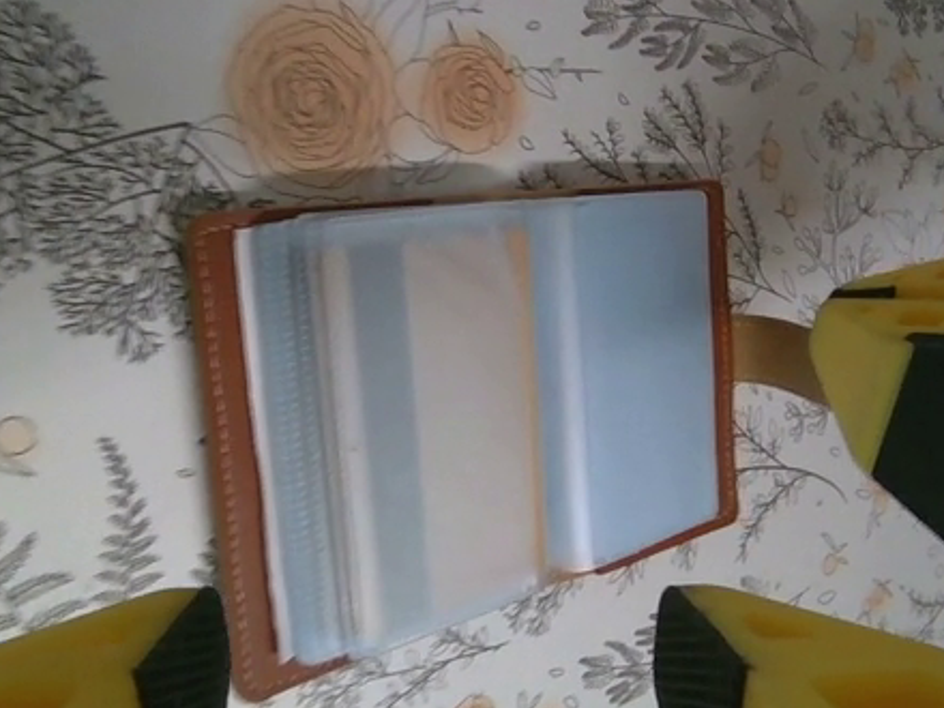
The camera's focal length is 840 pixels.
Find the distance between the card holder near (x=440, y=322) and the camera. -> 18.7 cm
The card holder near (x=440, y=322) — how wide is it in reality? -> 9.5 cm
